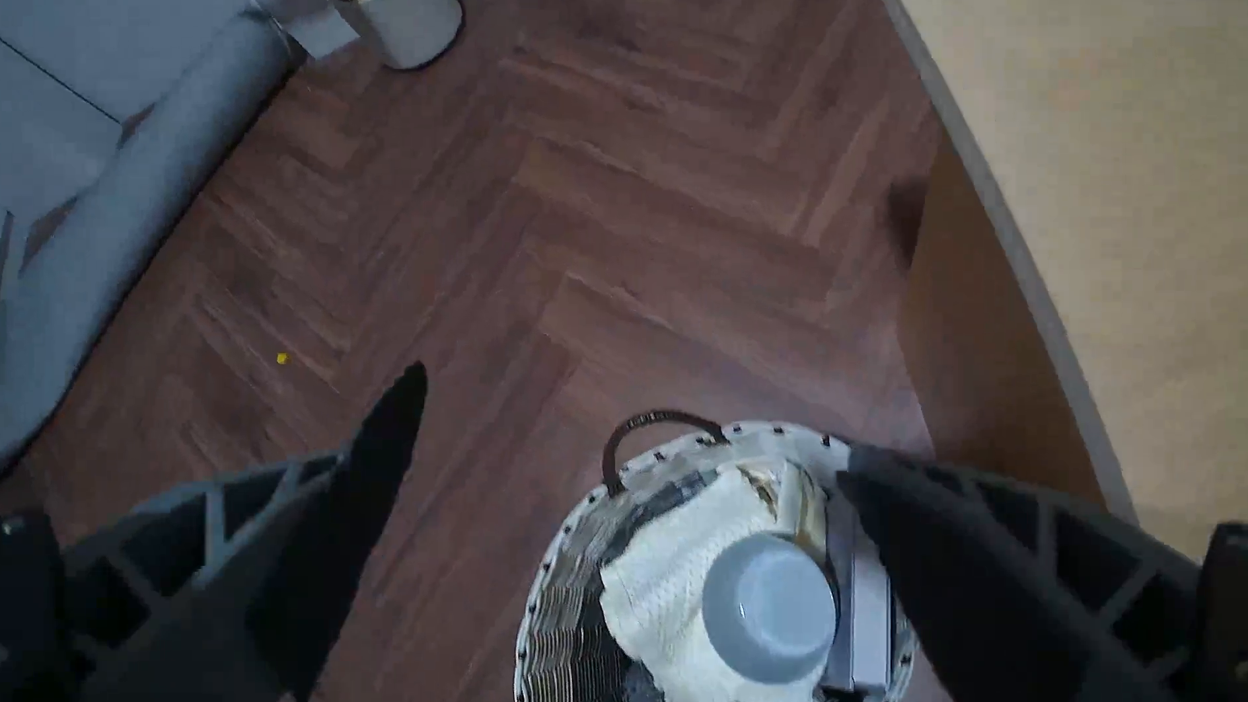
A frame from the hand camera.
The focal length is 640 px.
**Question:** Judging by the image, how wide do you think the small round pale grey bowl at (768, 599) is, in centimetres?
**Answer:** 11.4 cm

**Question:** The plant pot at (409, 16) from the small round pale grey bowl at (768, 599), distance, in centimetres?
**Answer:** 125.9 cm

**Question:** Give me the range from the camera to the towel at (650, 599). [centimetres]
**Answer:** 55.9 cm

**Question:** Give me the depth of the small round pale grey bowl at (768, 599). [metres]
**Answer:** 0.536 m

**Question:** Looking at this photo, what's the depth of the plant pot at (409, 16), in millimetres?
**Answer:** 1304 mm

